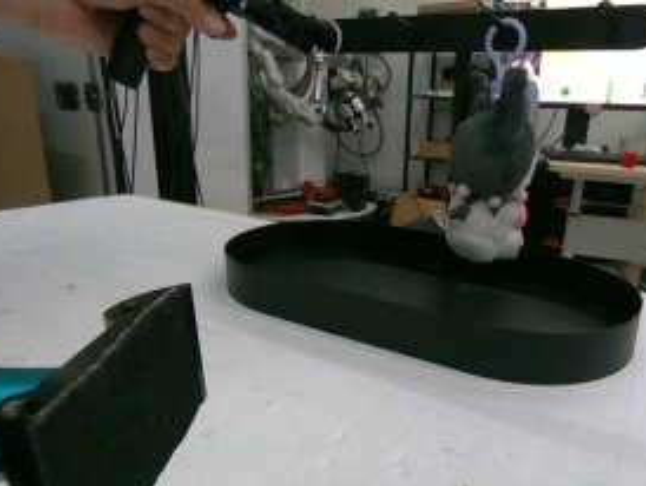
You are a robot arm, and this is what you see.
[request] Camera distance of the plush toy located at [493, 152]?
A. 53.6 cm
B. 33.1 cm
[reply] B.
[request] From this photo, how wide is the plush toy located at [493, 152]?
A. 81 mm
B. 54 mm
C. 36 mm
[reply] B.
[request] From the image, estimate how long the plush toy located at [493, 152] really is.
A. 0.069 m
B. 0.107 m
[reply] B.
